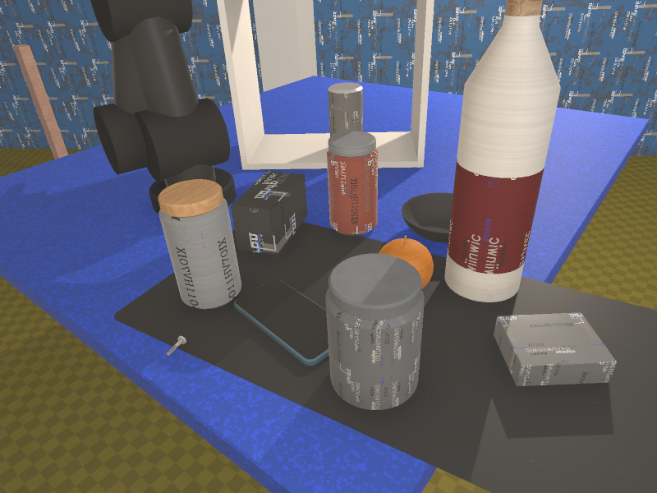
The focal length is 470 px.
Depth of the bottle located at (501, 158) from the viewer, in m?
0.455

How far do you reckon the bottle located at (501, 158) is from the jar located at (352, 182), in m?
0.225

Estimate the distance that separates the box located at (270, 212) and the surface at (401, 248). Answer in m.
0.182

how far between the surface at (487, 141) and the surface at (1, 232)
Answer in m.
0.732

Does the jar located at (352, 182) appear deeper in the image than the surface at (487, 141)? Yes or no?
Yes

How far would I have to move to get from the surface at (375, 278) to the surface at (159, 190) in a straight line, in m?
0.504

Camera-to-box located at (270, 212) range, in m?
0.615

